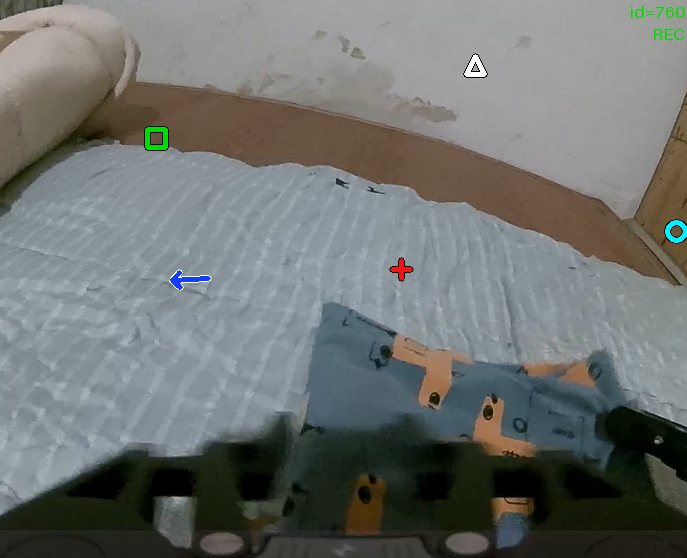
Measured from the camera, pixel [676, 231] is 99.4 centimetres away.
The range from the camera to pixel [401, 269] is 40.1 centimetres.
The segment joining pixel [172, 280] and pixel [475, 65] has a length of 118.2 centimetres.
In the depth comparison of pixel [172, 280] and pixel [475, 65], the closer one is pixel [172, 280].
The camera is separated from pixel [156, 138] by 77.7 centimetres.
